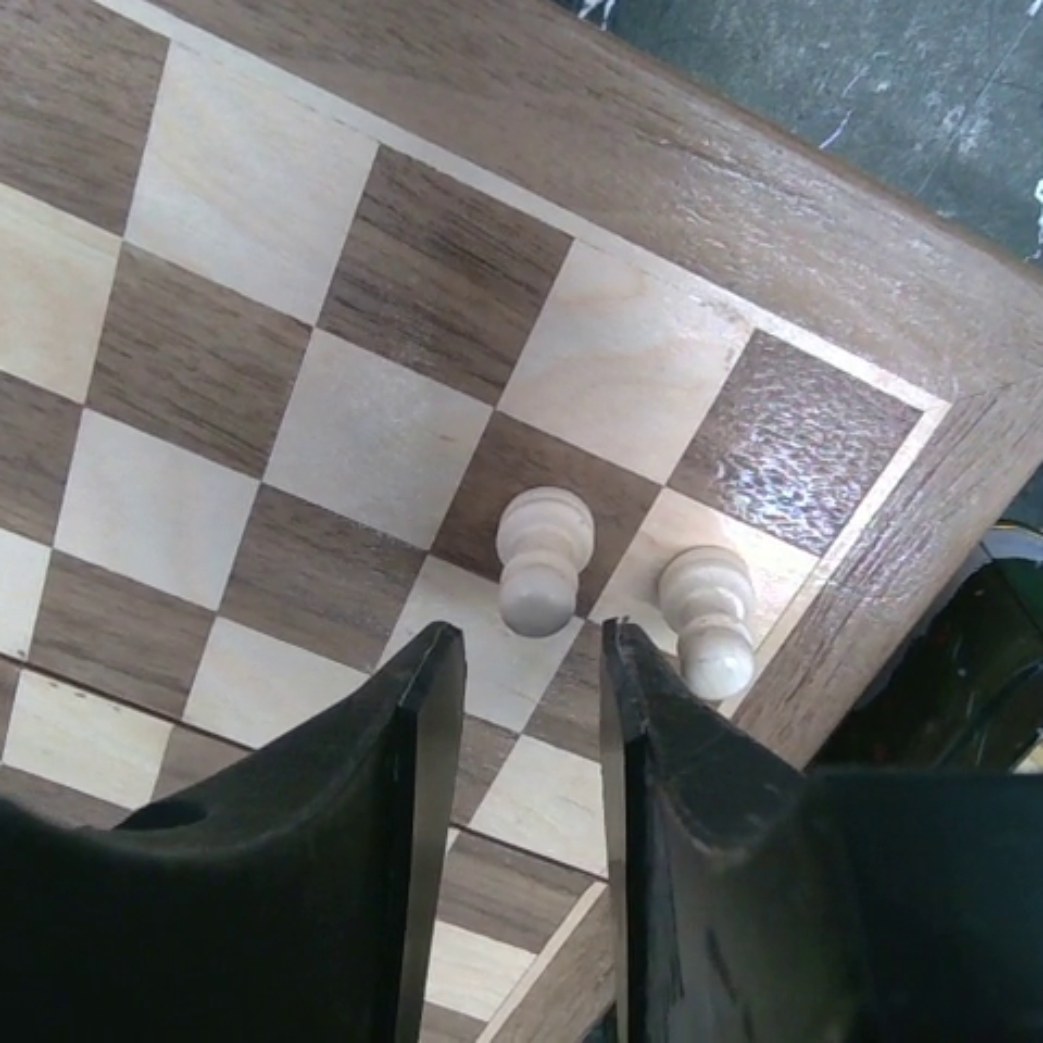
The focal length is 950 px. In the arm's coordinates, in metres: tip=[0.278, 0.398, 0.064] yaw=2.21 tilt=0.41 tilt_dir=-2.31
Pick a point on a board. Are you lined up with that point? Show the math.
Board: pixel (161, 292)
Where the gripper would land: (525, 642)
Gap right in the picture ≈ -0.057 m
Gap up in the picture ≈ 0.051 m
Picture right, in the arm's axes = (cos(yaw), sin(yaw)) = (cos(2.21), sin(2.21)) = (-0.597, 0.803)
Picture up, in the arm's axes = (-sin(yaw), cos(yaw)) = (-0.803, -0.597)
Move = gap right × picture right + gap up × picture up = -0.057 × (-0.597, 0.803) + 0.051 × (-0.803, -0.597) = (-0.007, -0.076) m
Target = tip + move = (0.278, 0.398) + (-0.007, -0.076) = (0.271, 0.322) m
Length of the move = √((-0.007)² + (-0.076)²) = 0.076 m
Lined up (within 0.02 m)? 0.076 ≥ 0.02, so no
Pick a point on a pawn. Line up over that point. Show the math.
Pawn: pixel (544, 531)
Where the gripper would land: (525, 642)
Gap right in the picture ≈ 0.002 m
Gap up in the picture ≈ 0.015 m
Picture right, in the arm's axes = (cos(yaw), sin(yaw)) = (cos(2.21), sin(2.21)) = (-0.597, 0.803)
Picture up, in the arm's axes = (-sin(yaw), cos(yaw)) = (-0.803, -0.597)
Move = gap right × picture right + gap up × picture up = 0.002 × (-0.597, 0.803) + 0.015 × (-0.803, -0.597) = (-0.013, -0.007) m
Target = tip + move = (0.278, 0.398) + (-0.013, -0.007) = (0.265, 0.391) m
Length of the move = √((-0.013)² + (-0.007)²) = 0.015 m
Lined up to begin with (within 0.02 m)? 0.015 < 0.02, so yes
